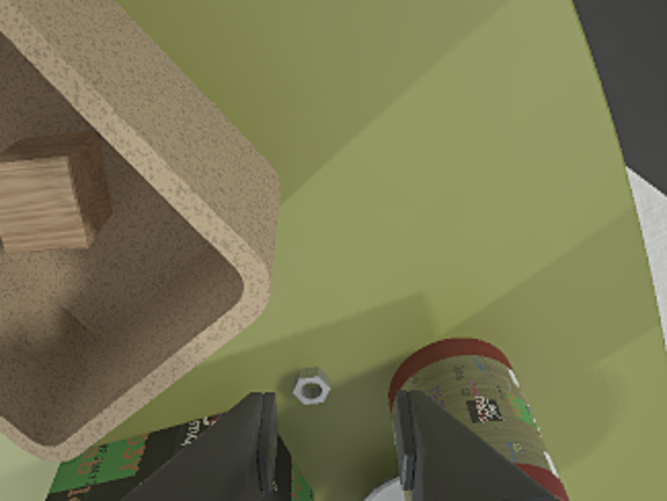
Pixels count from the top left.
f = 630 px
From where the camera sits, does the nut at (310,393) lie nearer than the block at (50,191)? Nope.
whether the surface at (622,11) is farther from the viewer than the surface at (594,107) Yep.
For the log: distance between the nut at (310,393) and the block at (50,191)? 158 millimetres.
The surface at (204,321) or the surface at (177,194): which one is nearer the camera? The surface at (177,194).
What's the as-the-crow-flies distance from the surface at (218,239) to the surface at (594,107)? 171 millimetres.
Given the surface at (159,95) and the surface at (167,230), return the one closer to the camera. The surface at (159,95).
how far between the surface at (177,194) and the surface at (204,321) 47 millimetres.
